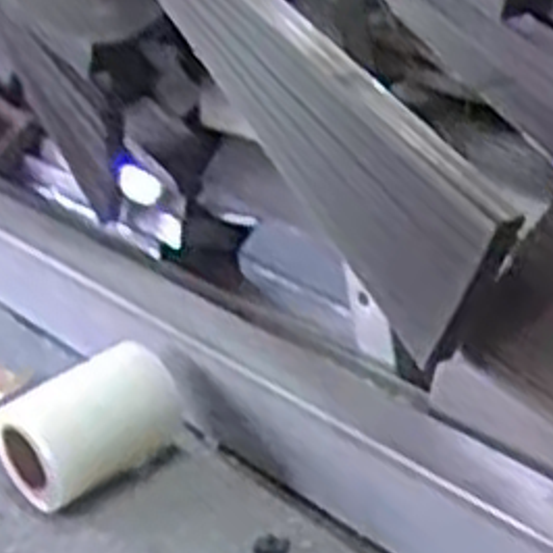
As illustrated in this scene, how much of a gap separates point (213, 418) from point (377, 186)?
33.7 cm

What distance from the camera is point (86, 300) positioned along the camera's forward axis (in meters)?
1.104

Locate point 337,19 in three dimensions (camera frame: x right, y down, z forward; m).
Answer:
(0.036, -0.148, 0.817)

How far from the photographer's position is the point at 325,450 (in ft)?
2.943

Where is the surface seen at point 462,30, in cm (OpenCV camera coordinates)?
(9.5, -12.6, 72.2)

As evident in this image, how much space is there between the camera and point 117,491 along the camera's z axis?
0.969 meters

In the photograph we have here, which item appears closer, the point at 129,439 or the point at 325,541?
the point at 325,541

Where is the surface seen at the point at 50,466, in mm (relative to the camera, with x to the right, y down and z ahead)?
(-151, 128, 962)

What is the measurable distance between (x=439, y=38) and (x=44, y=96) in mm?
490

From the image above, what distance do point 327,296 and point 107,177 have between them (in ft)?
0.844

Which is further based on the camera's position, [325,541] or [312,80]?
[325,541]

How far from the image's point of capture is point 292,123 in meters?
0.779

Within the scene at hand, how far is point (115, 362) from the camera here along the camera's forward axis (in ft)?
3.321

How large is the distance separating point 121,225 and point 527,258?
1.724 feet

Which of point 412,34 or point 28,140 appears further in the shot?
point 28,140

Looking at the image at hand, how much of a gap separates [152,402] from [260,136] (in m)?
0.284

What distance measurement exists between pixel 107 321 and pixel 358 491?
283mm

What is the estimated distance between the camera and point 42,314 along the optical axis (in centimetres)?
120.2

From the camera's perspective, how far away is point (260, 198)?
1071mm

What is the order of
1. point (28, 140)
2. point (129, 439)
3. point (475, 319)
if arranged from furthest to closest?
point (28, 140) > point (129, 439) > point (475, 319)

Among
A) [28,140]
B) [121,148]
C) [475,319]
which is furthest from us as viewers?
[28,140]

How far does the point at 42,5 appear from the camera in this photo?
1015mm

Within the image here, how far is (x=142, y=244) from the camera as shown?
1.171 meters
